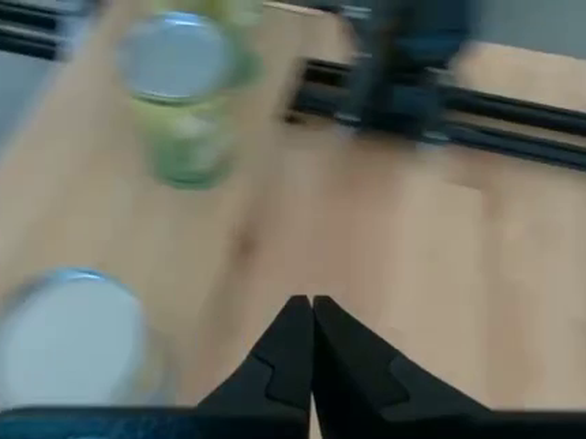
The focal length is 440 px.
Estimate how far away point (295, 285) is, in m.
0.452
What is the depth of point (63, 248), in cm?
30.4
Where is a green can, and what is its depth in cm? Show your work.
Location: (176, 59)
Opposite edges: (134, 99), (226, 99)
Size in the image = 226 − 134 = 92 px
True size ≈ 5.5 cm
Depth = focal length × true size / size in the image = 440 × 5.5 / 92 = 26.3 cm
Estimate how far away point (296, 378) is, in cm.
6.4
